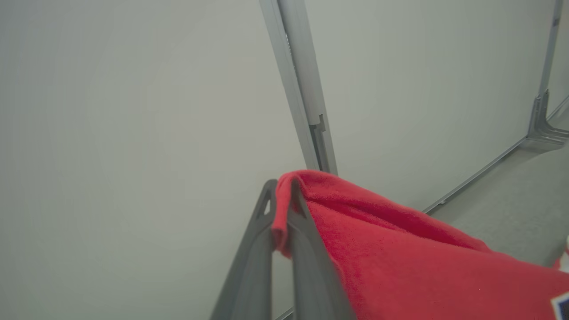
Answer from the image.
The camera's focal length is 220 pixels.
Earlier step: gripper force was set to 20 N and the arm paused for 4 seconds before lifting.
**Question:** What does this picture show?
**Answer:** A dark two-fingered gripper is holding a piece of red fabric in front of pale panels and grey metal posts.

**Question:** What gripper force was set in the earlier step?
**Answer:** The gripper force was set to 20 N.

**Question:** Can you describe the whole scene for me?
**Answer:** A gripper with dark fingers pinches a bunched end of red fabric, which spreads toward the lower right. Behind it are plain pale panels with a grey metal post between them. Another post and a grey surface can be seen on the right.

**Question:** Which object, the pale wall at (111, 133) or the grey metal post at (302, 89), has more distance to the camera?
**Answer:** the grey metal post

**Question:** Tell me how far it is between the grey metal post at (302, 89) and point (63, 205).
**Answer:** 39.2 cm

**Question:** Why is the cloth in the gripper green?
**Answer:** The cloth isn't green; it's red.

